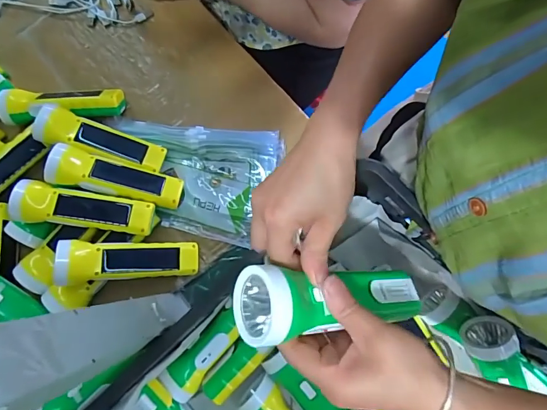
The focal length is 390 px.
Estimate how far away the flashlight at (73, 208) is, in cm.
50.1
